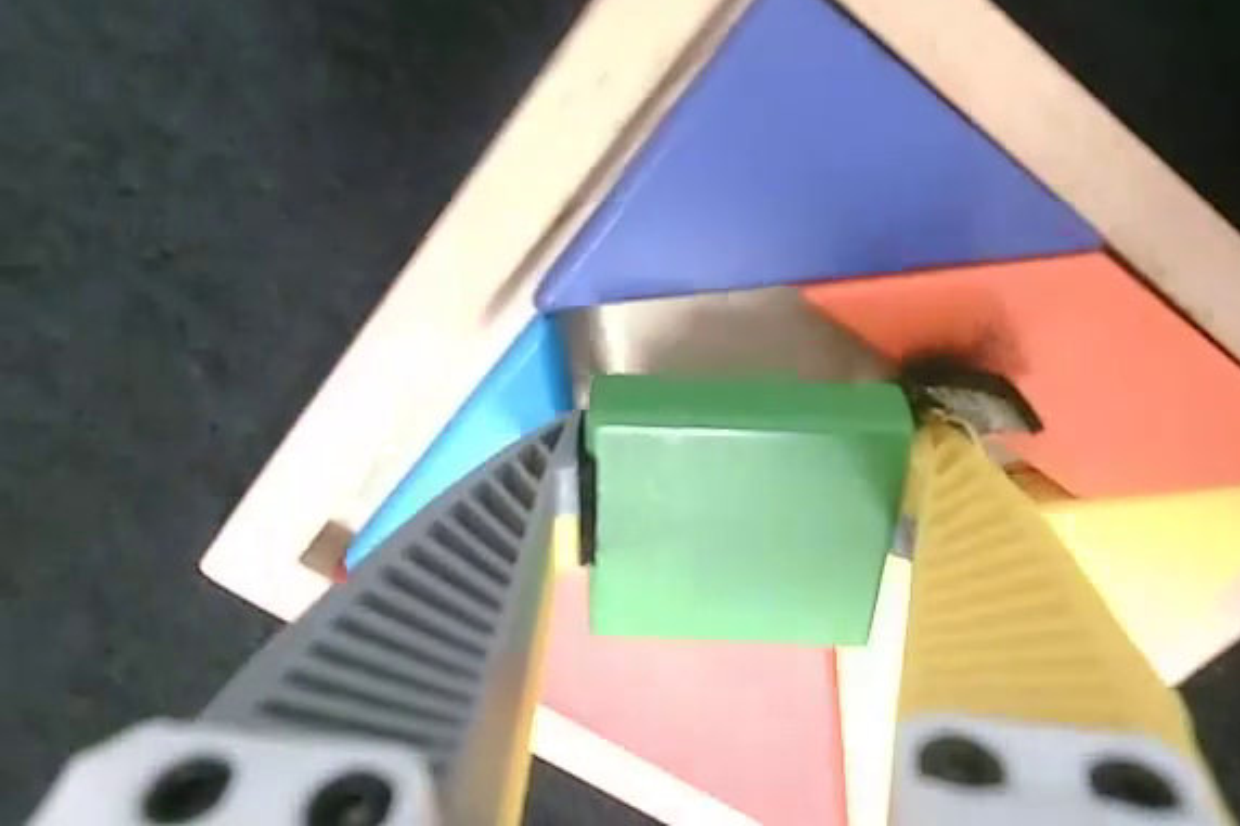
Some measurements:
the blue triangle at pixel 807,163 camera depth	10.6 centimeters
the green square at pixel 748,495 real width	3.4 centimeters
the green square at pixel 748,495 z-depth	11.0 centimeters
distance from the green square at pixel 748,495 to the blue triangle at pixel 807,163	3.7 centimeters
